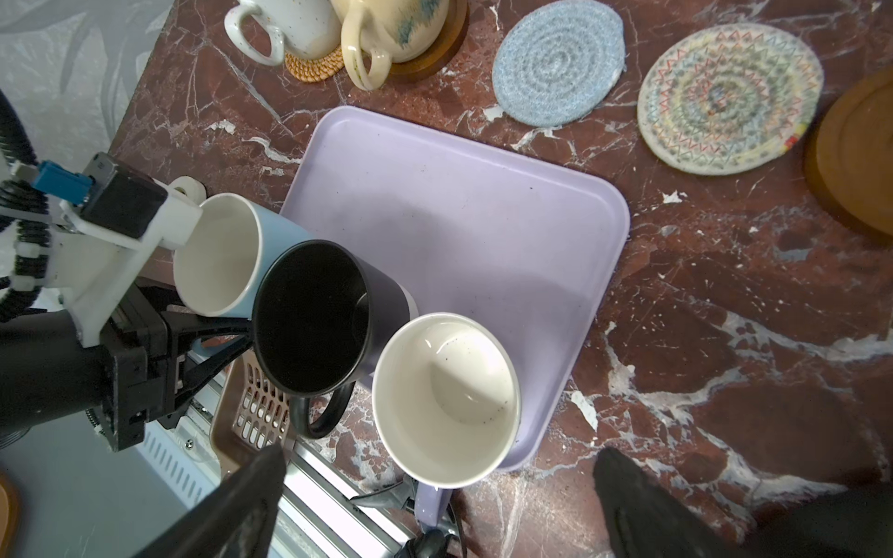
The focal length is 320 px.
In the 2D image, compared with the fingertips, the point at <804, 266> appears higher.
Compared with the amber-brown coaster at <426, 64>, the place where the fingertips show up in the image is lower.
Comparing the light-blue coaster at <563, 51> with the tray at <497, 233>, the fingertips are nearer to the tray.
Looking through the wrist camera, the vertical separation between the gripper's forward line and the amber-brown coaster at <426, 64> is 125 mm up.
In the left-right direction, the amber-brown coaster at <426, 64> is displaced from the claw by 4 mm left.
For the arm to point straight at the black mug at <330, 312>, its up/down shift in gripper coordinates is 53 mm down.
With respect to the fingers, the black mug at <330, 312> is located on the left.
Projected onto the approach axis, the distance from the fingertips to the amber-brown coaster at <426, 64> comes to 295 mm.
